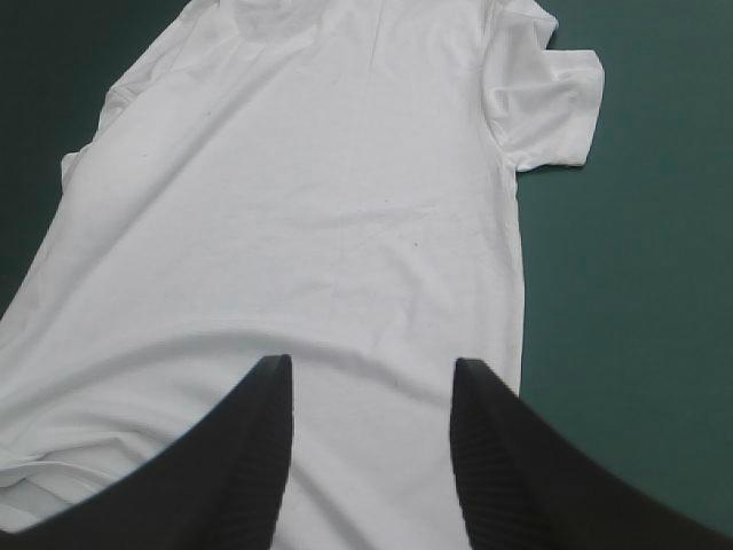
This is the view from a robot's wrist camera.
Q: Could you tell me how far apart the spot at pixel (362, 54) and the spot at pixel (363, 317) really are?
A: The distance is about 29.5 centimeters.
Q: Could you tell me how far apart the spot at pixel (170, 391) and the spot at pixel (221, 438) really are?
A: The distance is about 42.8 centimeters.
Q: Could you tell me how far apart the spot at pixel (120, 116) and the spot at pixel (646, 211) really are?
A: The distance is about 53.1 centimeters.
